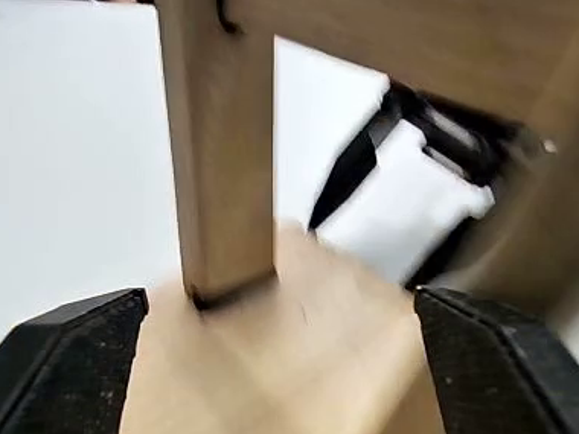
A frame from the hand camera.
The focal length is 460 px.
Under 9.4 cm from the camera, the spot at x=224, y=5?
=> no
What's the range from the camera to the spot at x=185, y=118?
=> 16.1 cm
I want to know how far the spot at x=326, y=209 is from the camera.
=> 24.9 cm
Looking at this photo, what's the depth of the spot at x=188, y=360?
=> 16.9 cm
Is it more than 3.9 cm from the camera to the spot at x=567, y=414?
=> yes
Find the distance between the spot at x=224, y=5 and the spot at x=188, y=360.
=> 12.2 cm
